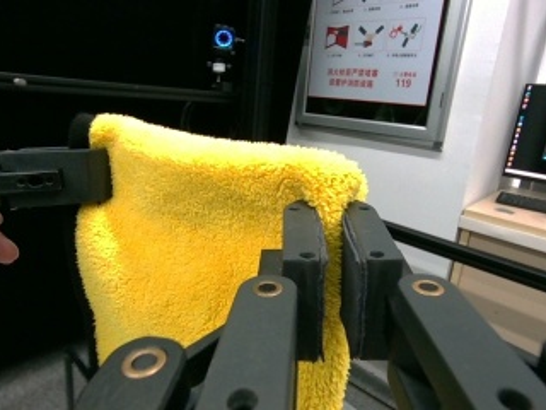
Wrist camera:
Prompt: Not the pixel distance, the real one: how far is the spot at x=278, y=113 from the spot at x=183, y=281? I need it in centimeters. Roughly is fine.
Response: 125 cm

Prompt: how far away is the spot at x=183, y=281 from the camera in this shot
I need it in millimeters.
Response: 167 mm

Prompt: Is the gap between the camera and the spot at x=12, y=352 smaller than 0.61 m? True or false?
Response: False

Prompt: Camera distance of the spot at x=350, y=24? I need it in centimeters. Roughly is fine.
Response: 130 cm

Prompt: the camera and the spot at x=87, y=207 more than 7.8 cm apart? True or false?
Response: True

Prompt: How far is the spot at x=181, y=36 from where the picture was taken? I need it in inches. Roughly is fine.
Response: 48 in

